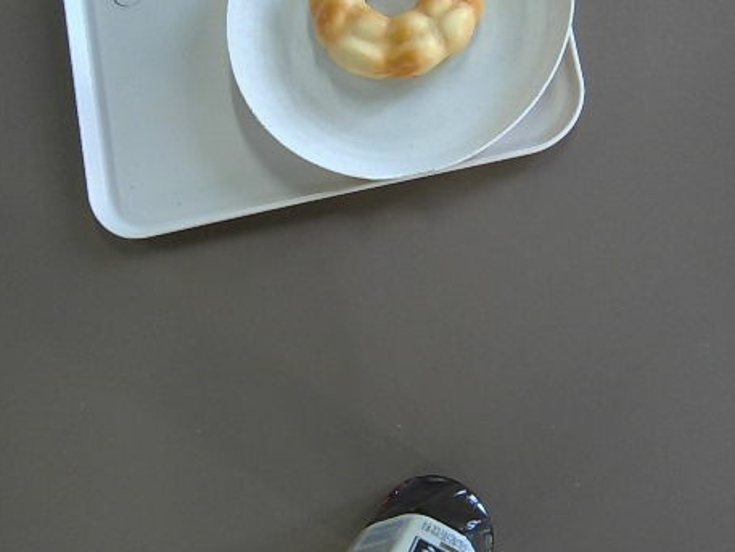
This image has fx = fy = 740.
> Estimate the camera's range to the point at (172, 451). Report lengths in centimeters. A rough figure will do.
46 centimeters
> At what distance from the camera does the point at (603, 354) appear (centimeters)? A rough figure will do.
41 centimeters
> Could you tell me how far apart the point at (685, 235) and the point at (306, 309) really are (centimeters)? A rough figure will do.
22 centimeters
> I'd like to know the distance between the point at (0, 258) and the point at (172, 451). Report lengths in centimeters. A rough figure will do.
18 centimeters
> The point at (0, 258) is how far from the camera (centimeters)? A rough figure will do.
49 centimeters
